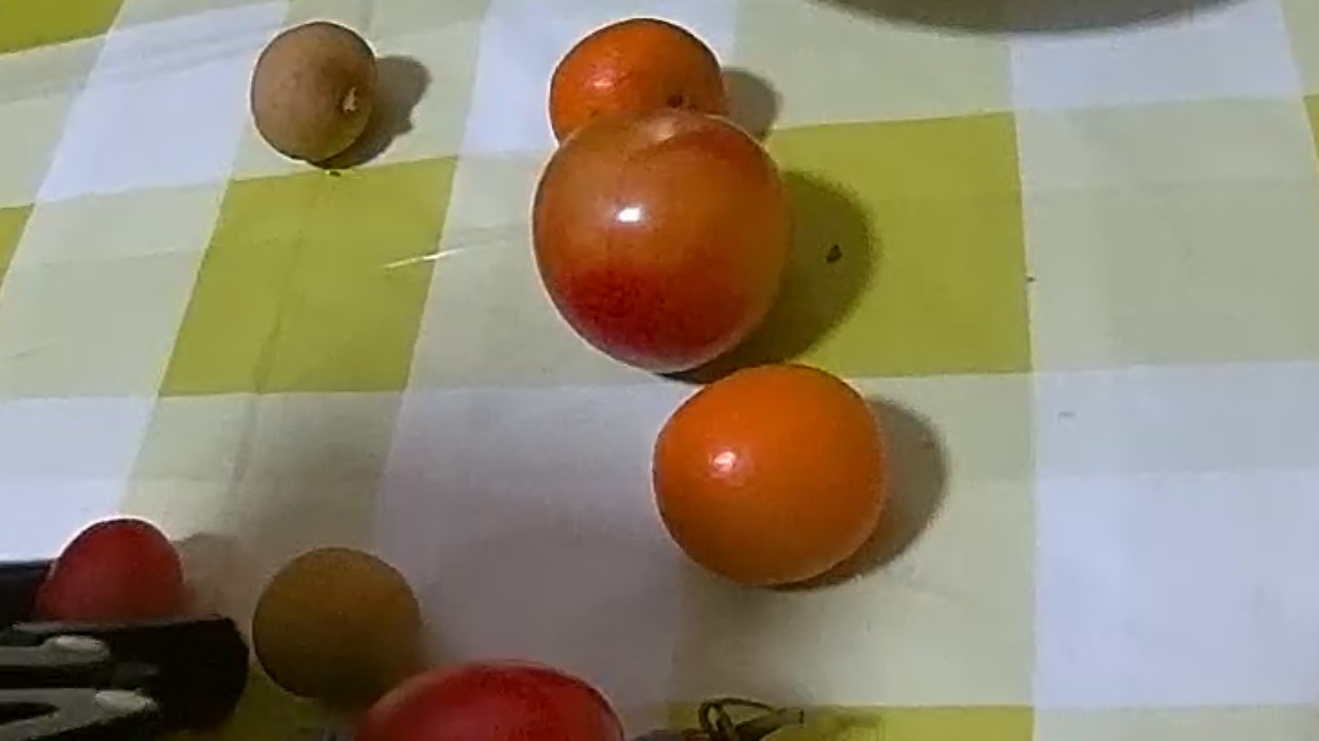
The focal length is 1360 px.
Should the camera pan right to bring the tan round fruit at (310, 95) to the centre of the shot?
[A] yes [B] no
B
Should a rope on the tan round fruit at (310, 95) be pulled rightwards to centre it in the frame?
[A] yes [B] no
A
